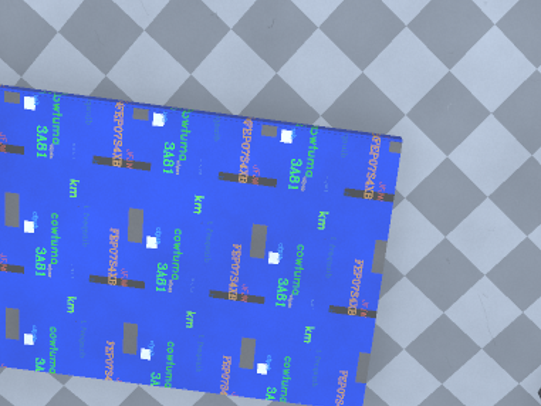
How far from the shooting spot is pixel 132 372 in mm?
320

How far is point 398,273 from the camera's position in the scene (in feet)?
1.001

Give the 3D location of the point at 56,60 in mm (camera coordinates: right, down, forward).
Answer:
(-88, -59, 303)

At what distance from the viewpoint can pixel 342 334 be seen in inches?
11.94

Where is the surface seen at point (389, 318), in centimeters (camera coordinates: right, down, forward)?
(5.4, 5.3, 31.0)

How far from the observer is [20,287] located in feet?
1.038

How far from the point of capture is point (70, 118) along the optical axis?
0.972 ft

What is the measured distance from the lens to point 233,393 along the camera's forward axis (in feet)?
1.038

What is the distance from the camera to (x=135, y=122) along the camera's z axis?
0.962 ft

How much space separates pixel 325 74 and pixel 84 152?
0.105m

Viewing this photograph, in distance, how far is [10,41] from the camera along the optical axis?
303 millimetres

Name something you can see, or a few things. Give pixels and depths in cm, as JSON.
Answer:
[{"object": "book", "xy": [171, 244], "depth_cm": 30.3}]
